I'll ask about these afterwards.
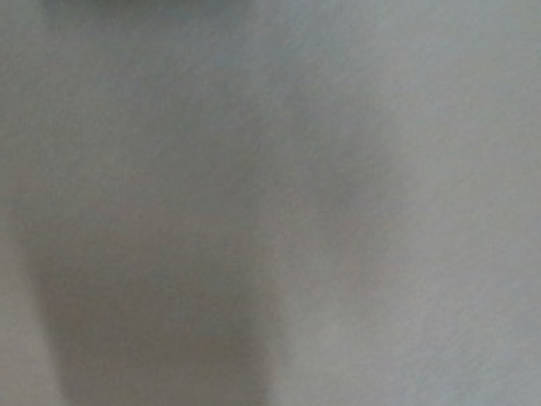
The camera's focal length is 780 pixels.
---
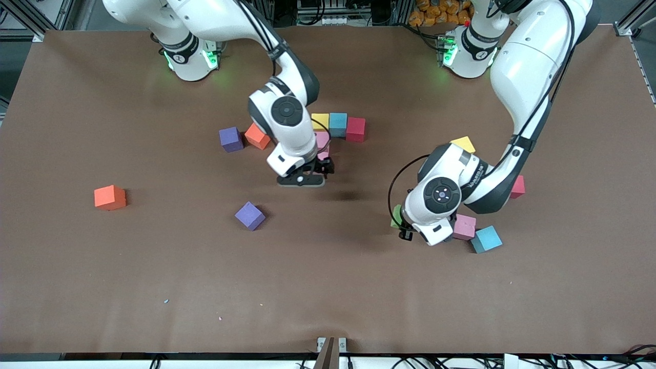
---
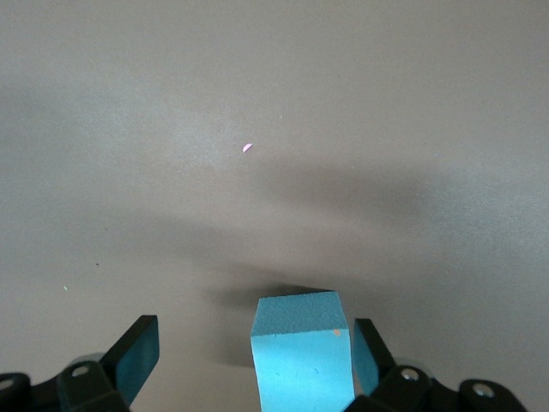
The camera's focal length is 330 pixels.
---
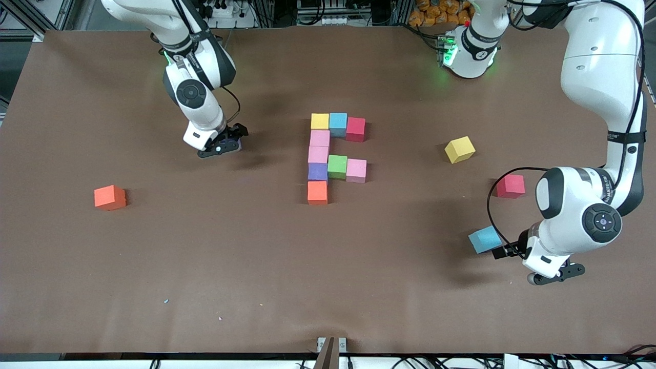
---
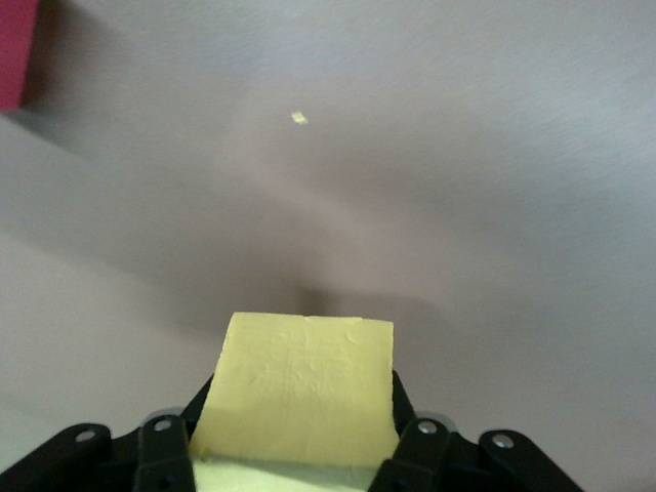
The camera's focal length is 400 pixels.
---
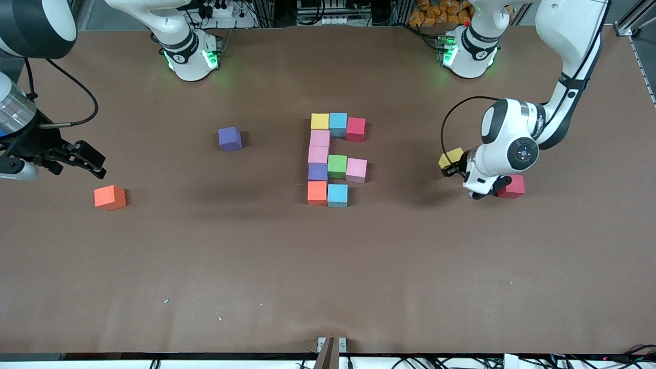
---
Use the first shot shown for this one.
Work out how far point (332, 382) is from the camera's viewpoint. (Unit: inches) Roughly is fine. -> 9in
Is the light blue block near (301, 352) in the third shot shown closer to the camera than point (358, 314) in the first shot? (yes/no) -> Yes
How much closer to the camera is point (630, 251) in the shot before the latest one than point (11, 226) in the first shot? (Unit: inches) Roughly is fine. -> 2in
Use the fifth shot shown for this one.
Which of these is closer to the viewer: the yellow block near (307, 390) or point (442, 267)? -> The yellow block near (307, 390)
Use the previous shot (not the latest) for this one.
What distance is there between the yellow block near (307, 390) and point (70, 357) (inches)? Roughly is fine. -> 8in
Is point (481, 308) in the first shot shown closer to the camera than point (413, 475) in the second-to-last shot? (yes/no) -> No
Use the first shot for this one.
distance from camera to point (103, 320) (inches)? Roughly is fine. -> 9in
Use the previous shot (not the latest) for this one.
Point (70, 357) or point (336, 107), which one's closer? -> Point (336, 107)
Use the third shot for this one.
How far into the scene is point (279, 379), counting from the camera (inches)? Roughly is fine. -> 8in
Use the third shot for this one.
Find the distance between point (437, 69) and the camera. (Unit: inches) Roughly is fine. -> 9in
